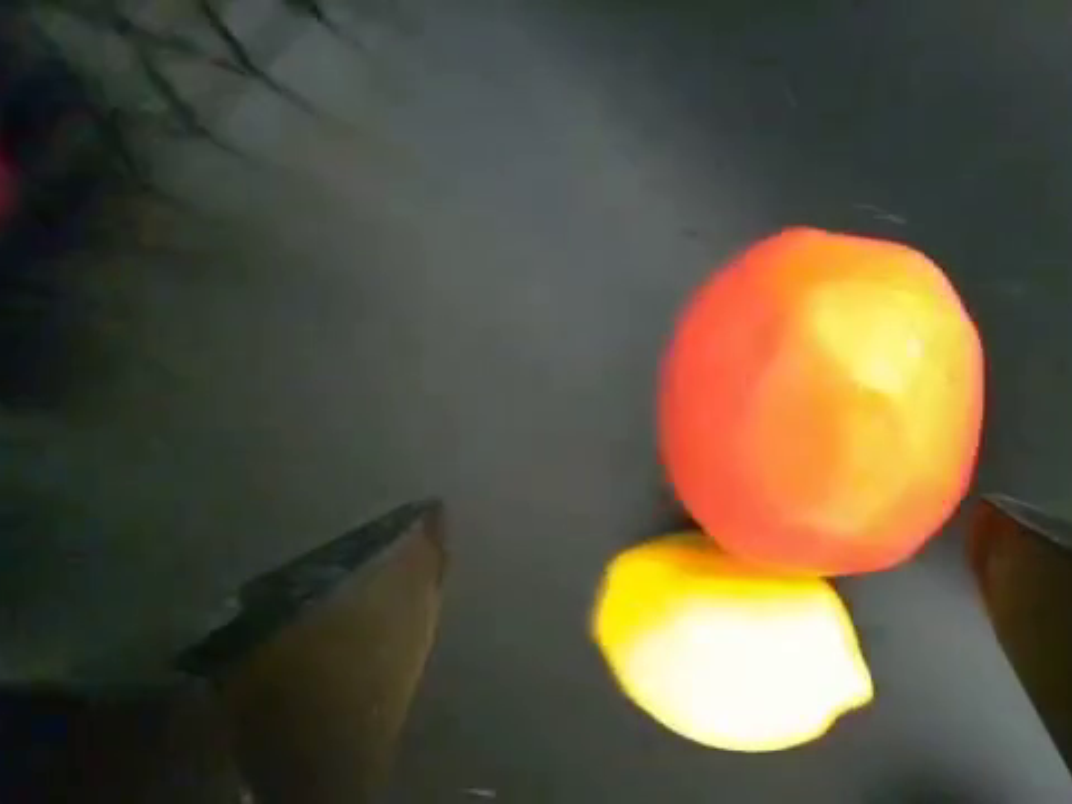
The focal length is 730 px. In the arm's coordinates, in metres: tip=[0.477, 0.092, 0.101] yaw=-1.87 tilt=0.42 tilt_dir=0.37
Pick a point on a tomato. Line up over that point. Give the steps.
Tomato: at (820, 378)
Going straight down, the gripper lands at: (756, 482)
Error right in the image ≈ 0.013 m
Error up in the image ≈ 0.023 m
Image right, in the arm's axes = (cos(yaw), sin(yaw)) = (cos(-1.87), sin(-1.87)) = (-0.295, -0.956)
Image up, in the arm's axes = (-sin(yaw), cos(yaw)) = (0.956, -0.295)
Move = error right × image right + error up × image up = 0.013 × (-0.295, -0.956) + 0.023 × (0.956, -0.295) = (0.018, -0.019) m
New position = tip + move = (0.477, 0.092) + (0.018, -0.019) = (0.495, 0.073) m
Distance to move = √(0.018² + (-0.019)²) = 0.026 m
Lined up already (within 0.02 m)? 0.026 ≥ 0.02, so no
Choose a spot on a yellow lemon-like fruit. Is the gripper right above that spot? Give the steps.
Yellow lemon-like fruit: at (724, 637)
Going straight down, the gripper lands at: (756, 482)
Error right in the image ≈ -0.009 m
Error up in the image ≈ -0.041 m
Image right, in the arm's axes = (cos(yaw), sin(yaw)) = (cos(-1.87), sin(-1.87)) = (-0.295, -0.956)
Image up, in the arm's axes = (-sin(yaw), cos(yaw)) = (0.956, -0.295)
Move = error right × image right + error up × image up = -0.009 × (-0.295, -0.956) + (-0.041) × (0.956, -0.295) = (-0.037, 0.021) m
New position = tip + move = (0.477, 0.092) + (-0.037, 0.021) = (0.440, 0.113) m
Distance to move = √((-0.037)² + 0.021²) = 0.043 m
Lined up (within 0.02 m)? 0.043 ≥ 0.02, so no
